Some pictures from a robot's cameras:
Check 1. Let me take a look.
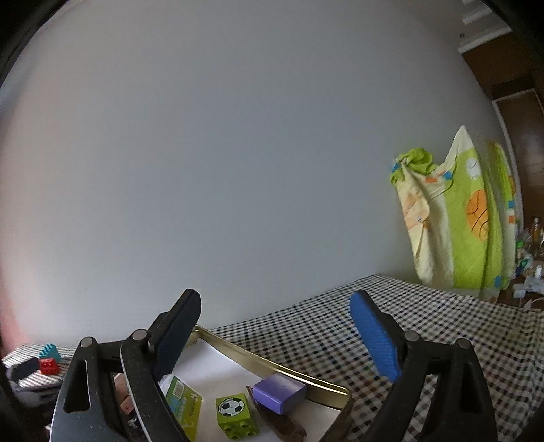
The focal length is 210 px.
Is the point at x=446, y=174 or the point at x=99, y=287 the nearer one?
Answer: The point at x=99, y=287 sits closer.
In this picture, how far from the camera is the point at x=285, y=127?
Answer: 500 mm.
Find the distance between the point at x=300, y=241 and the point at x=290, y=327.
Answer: Approximately 206 mm.
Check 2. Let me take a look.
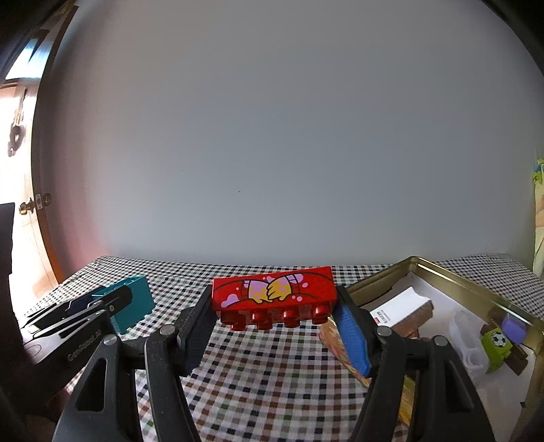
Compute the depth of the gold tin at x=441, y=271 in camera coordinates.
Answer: That's 241 mm.
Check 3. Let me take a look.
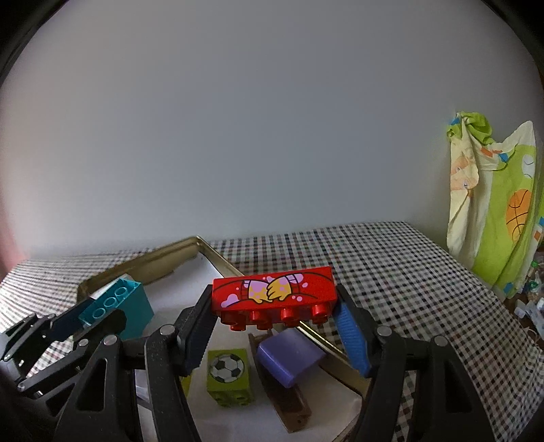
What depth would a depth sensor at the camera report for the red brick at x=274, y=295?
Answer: Depth: 99 mm.
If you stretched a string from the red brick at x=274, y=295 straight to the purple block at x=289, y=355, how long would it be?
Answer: 89 mm or so.
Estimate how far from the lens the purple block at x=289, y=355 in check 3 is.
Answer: About 152 mm from the camera.
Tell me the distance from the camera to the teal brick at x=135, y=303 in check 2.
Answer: Maybe 187 mm.
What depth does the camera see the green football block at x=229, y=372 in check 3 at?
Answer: It's roughly 141 mm from the lens.
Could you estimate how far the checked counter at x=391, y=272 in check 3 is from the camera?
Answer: Approximately 306 mm.
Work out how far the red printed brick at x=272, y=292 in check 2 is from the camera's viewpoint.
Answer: Roughly 101 mm.
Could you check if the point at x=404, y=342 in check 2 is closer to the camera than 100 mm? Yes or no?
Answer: Yes
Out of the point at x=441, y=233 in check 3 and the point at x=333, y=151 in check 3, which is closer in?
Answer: I'd say the point at x=333, y=151 in check 3.
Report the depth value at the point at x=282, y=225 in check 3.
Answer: The depth is 420 mm.
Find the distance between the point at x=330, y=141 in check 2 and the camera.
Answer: That's 333 mm.
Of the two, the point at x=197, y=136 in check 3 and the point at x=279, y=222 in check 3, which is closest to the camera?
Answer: Closer: the point at x=197, y=136 in check 3
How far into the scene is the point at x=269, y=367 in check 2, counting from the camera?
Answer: About 210 mm.
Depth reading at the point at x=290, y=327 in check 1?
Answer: 390 mm.
